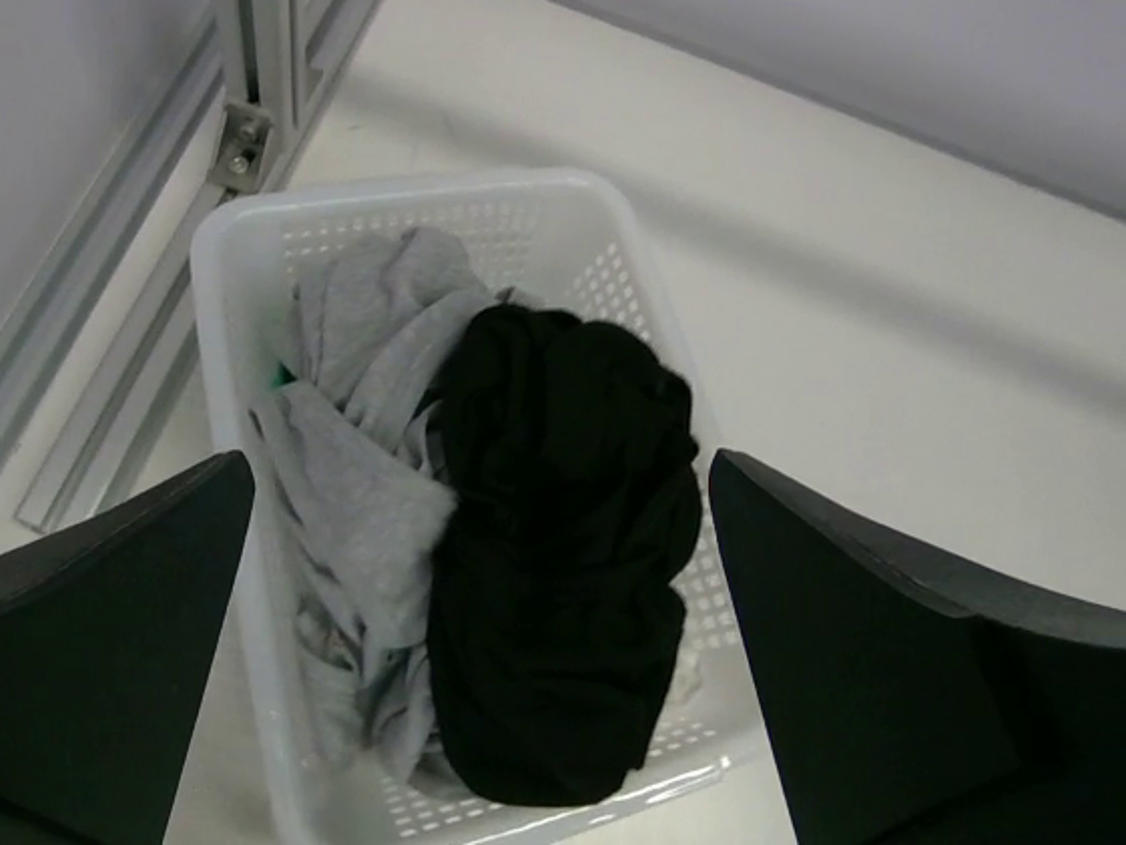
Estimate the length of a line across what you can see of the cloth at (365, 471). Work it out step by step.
Physical span ≈ 27.1 cm
Edge pixels: (345, 763), (382, 237)
Apparent span = √((382 − 345)² + (763 − 237)²) = 527 px
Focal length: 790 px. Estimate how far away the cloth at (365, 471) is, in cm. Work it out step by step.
Distance = focal length × physical span / apparent span = 790 × 27.1 / 527 = 40.6 cm
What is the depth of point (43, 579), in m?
0.086
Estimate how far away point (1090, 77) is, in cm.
65.9
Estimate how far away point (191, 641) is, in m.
0.120
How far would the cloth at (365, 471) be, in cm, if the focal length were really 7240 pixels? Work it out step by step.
Distance = focal length × physical span / apparent span = 7240 × 27.1 / 527 = 372.3 cm
